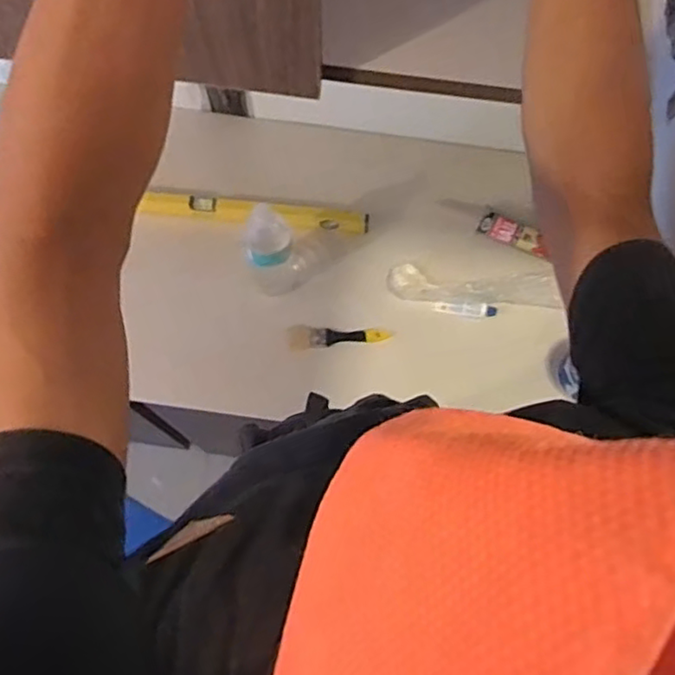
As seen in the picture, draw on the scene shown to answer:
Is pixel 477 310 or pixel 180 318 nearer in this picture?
pixel 180 318

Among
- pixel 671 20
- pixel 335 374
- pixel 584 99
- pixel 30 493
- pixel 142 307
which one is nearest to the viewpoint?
pixel 30 493

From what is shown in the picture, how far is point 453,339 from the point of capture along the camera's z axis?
3.914 ft

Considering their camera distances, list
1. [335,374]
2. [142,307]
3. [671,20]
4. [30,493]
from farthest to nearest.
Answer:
[335,374] > [142,307] > [671,20] > [30,493]

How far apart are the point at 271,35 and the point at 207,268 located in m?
0.615

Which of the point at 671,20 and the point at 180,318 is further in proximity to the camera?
the point at 180,318

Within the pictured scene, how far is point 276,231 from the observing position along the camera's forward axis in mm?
986

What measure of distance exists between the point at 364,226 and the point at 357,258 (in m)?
0.075

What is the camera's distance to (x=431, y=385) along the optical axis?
1.186 metres

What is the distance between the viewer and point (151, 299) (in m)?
1.051

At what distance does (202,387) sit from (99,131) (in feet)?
2.709

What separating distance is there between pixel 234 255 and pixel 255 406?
26.5 centimetres

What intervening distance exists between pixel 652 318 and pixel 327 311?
841 millimetres

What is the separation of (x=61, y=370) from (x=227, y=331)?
2.748 ft

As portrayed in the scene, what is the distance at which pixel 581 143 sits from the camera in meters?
0.387

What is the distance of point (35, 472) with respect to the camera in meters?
0.251

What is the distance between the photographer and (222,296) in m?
1.100

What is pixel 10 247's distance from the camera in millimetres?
285

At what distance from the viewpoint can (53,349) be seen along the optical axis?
0.270 meters

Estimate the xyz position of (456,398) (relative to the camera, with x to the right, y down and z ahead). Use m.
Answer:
(0.221, 0.113, 1.188)

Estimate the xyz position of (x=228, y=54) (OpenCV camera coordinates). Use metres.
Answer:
(-0.092, -0.239, 0.540)

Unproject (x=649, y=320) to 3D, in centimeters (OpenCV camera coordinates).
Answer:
(16.3, -0.9, 33.5)

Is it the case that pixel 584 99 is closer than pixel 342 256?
Yes
